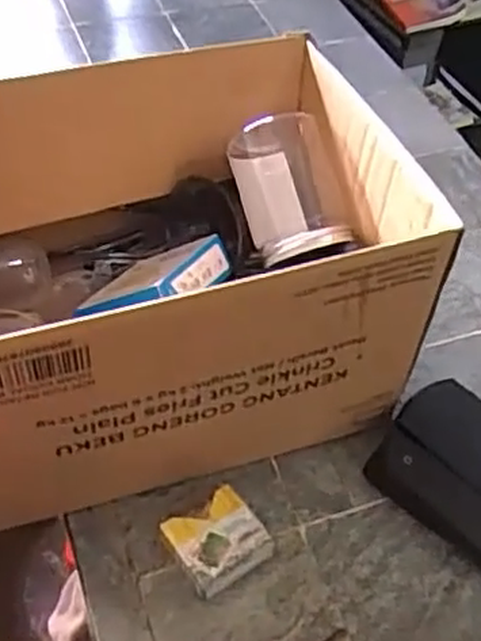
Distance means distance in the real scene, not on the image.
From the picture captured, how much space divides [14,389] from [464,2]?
1829mm

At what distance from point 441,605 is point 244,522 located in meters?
0.177

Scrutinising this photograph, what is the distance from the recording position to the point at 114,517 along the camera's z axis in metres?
0.706

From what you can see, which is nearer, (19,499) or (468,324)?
(19,499)

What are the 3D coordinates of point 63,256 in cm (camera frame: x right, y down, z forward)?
(-19.3, -6.9, 86.3)

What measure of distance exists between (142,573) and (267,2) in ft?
3.441

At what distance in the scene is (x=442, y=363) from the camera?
32.80 inches

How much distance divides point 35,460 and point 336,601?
275 millimetres

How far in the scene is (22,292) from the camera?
30.54 inches

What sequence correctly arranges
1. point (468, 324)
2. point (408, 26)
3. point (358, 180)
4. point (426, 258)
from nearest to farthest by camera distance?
point (426, 258), point (358, 180), point (468, 324), point (408, 26)

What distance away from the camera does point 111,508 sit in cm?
71.1

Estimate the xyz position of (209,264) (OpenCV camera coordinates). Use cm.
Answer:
(-2.9, -5.2, 74.9)

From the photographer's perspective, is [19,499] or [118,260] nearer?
[19,499]

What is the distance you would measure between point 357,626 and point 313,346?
0.234 metres

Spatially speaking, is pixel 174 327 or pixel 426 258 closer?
pixel 174 327

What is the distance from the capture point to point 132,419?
2.026 ft

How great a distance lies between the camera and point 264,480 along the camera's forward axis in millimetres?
747

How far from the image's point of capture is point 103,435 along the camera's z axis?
621 millimetres

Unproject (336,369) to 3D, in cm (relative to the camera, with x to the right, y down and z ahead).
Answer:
(8.1, 4.1, 67.5)

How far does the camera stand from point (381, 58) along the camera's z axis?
1297 millimetres

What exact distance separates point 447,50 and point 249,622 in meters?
1.918

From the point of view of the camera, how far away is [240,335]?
58.4 centimetres

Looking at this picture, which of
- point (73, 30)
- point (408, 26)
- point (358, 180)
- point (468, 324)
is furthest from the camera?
point (408, 26)
